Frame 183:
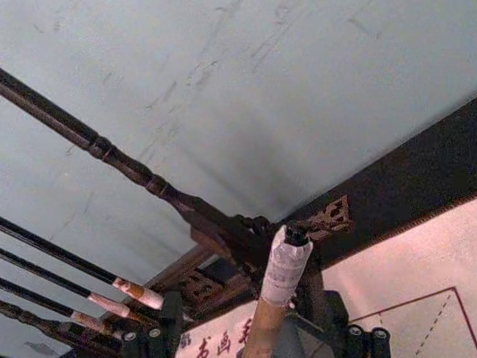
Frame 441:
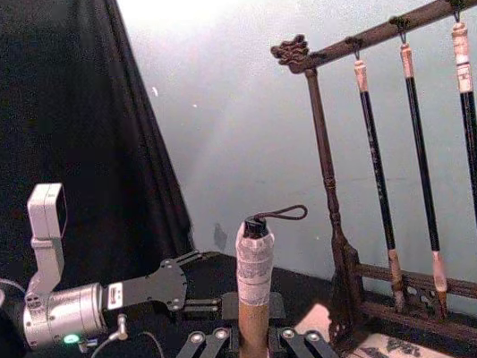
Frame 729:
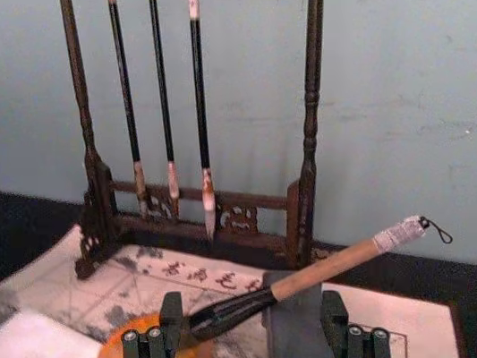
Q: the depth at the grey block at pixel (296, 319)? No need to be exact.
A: ~25 cm.
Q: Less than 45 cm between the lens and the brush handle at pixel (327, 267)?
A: Yes.
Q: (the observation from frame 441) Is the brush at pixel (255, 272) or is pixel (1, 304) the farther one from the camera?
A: Pixel (1, 304).
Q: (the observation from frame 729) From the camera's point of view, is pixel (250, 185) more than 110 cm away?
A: No.
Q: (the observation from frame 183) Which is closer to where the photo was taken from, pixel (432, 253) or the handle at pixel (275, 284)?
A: The handle at pixel (275, 284).
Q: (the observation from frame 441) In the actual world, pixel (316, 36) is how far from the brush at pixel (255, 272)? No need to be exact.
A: ~47 cm.
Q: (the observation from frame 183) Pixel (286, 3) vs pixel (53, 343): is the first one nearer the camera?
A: Yes.
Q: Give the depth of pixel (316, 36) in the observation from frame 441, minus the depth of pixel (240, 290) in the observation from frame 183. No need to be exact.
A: 23 cm.
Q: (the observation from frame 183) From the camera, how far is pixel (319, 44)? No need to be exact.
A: ~27 cm.
